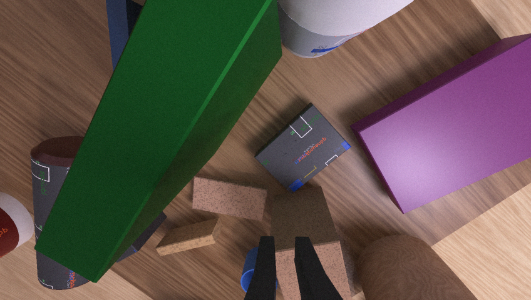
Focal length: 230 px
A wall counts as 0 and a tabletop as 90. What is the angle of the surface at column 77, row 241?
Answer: 90 deg
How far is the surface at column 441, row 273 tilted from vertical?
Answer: 1 deg
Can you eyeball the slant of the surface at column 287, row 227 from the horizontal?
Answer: 90 deg
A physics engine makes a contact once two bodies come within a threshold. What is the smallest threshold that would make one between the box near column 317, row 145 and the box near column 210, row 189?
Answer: 1.5 centimetres
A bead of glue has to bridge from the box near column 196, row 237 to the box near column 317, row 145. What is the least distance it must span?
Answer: 7.6 centimetres
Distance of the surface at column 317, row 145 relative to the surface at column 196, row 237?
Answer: 13.4 centimetres
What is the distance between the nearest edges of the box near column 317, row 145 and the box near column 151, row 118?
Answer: 2.9 centimetres
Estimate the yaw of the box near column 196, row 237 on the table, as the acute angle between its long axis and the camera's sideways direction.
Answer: 19 deg
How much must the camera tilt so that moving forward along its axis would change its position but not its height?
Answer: 72 deg
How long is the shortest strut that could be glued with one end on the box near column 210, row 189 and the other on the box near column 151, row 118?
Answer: 2.2 centimetres
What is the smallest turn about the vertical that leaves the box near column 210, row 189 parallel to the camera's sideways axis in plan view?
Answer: 9 deg
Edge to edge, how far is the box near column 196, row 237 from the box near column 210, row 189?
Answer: 1.0 centimetres
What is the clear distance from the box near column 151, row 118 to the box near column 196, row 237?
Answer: 6.7 centimetres
